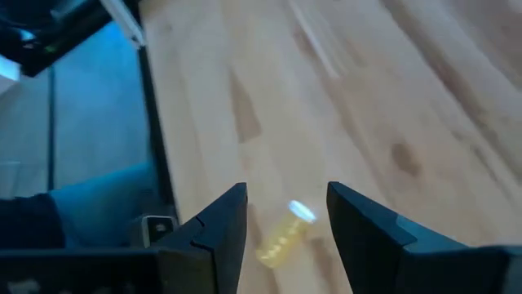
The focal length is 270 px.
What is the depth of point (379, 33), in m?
0.287
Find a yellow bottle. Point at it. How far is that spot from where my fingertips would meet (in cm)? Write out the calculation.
Where the fingertips would meet: pixel (291, 191), depth ~ 10.9 cm
Yellow bottle: pixel (280, 235), depth ~ 26.2 cm
Ahead = object depth - fingertip depth = 26.2 - 10.9 = 15.3 cm
Right of the fingertips ~ 0.4 cm
Down from the fingertips ~ 7.0 cm
Distance = sqrt(ahead**2 + right**2 + down**2) = sqrt(15.3**2 + 0.4**2 + 7.0**2) = 16.8 cm
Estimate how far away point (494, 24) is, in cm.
24.8
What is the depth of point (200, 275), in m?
0.051
